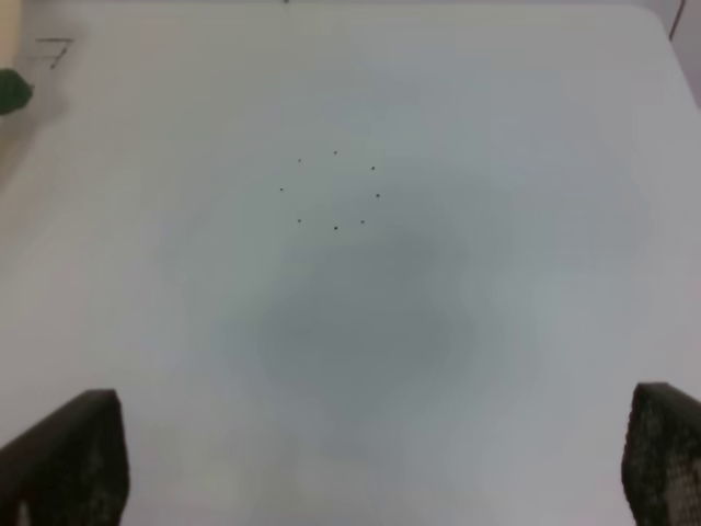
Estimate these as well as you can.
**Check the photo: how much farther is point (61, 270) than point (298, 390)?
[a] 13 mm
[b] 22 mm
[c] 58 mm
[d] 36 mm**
[c]

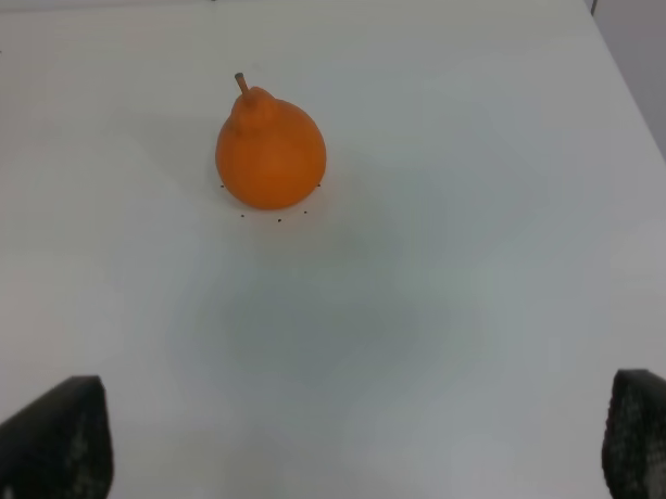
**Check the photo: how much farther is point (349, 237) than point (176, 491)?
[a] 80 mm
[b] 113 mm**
[b]

